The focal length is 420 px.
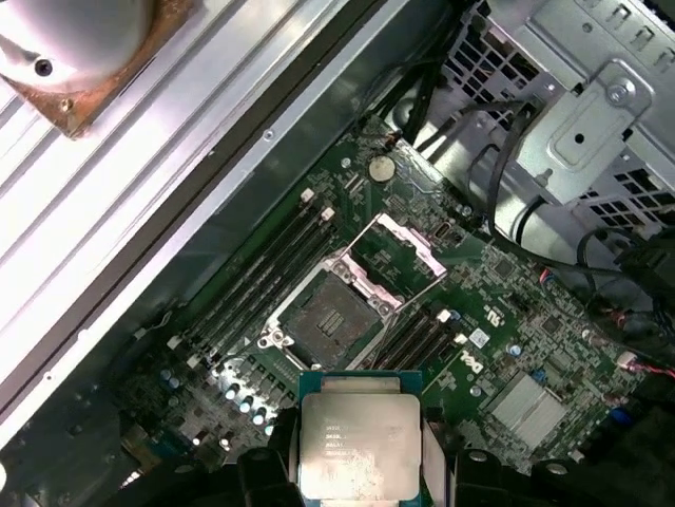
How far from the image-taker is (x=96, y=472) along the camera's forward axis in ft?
0.802

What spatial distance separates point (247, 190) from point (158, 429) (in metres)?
0.210

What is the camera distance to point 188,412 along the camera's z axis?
1.068 ft

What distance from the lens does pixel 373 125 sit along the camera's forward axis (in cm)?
32.6

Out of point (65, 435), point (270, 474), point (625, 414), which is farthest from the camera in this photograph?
point (625, 414)

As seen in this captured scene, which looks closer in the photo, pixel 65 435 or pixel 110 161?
pixel 65 435

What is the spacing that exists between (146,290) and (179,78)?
0.239m

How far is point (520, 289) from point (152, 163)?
31.8cm

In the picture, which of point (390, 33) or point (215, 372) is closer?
point (390, 33)

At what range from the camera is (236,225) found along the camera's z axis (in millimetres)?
275

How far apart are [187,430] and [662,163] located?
375 mm

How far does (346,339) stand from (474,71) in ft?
0.723

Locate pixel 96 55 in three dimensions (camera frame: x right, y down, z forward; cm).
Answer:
(-18.1, -15.4, 31.2)

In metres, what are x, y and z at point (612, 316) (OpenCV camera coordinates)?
(0.215, 0.044, 0.322)

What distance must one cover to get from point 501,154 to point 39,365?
0.873ft

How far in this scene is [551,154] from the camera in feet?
0.804

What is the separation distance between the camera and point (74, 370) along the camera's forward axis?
17.8cm

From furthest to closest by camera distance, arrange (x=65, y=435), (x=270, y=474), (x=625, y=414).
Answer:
(x=625, y=414) → (x=65, y=435) → (x=270, y=474)

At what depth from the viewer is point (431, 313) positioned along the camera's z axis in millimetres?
313

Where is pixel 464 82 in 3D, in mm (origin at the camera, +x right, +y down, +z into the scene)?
(100, -137, 324)

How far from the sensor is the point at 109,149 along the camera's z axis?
0.347m

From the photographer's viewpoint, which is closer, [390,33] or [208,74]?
[390,33]

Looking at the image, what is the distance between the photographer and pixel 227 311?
324 mm
